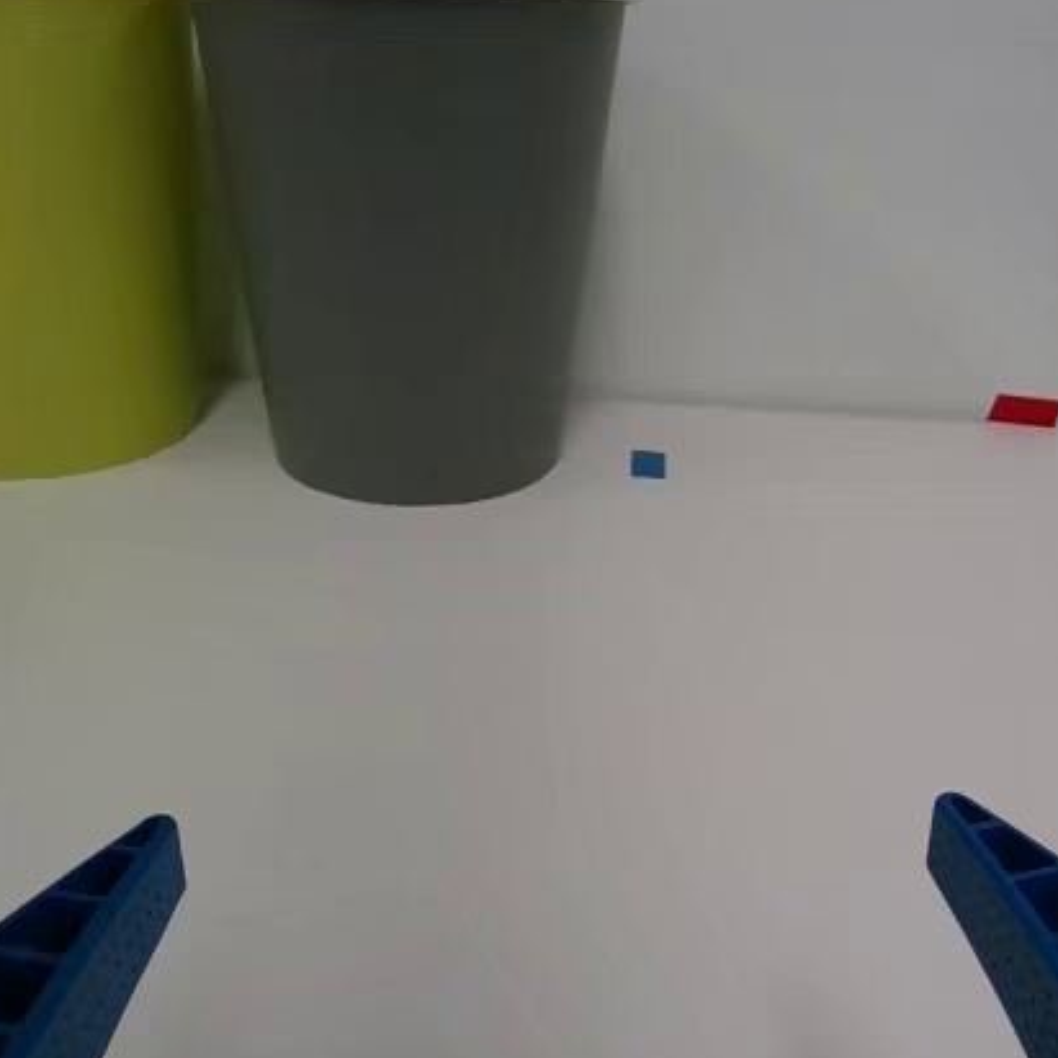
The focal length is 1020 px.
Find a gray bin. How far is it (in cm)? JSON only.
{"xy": [413, 227], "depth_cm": 43.0}
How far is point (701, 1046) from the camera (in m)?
0.24
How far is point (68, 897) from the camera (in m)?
0.13
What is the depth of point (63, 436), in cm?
50.6
